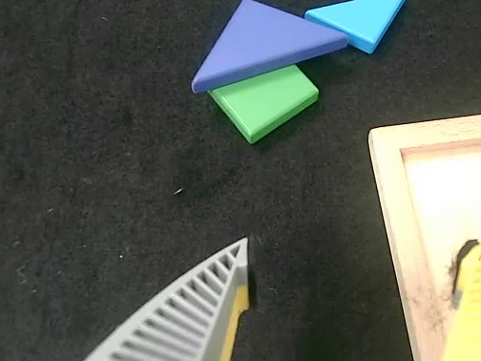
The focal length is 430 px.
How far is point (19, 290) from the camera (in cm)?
16.0
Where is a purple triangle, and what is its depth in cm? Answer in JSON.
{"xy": [261, 41], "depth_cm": 17.3}
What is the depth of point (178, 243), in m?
0.16
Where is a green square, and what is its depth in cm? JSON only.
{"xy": [267, 101], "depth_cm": 17.3}
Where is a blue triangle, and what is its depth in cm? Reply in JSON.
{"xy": [362, 15], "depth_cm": 18.5}
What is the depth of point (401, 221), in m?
0.16
